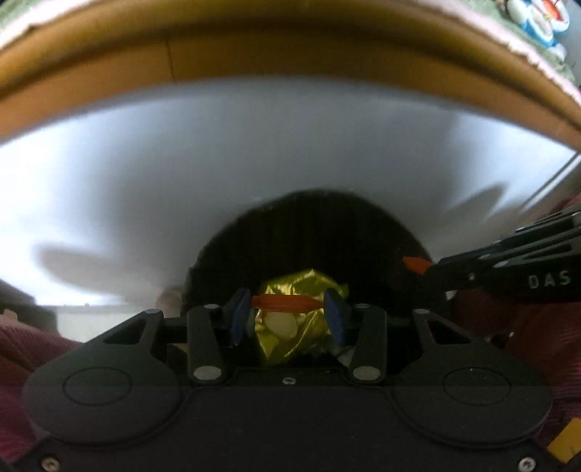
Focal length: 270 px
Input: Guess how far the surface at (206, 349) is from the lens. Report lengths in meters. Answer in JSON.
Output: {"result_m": 0.070}
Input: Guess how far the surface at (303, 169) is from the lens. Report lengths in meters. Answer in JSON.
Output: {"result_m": 0.262}
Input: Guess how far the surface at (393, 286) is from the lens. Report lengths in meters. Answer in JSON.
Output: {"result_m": 0.321}
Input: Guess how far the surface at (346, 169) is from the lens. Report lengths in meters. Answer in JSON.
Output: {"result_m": 0.275}
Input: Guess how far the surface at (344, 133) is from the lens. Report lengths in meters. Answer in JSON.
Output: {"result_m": 0.228}
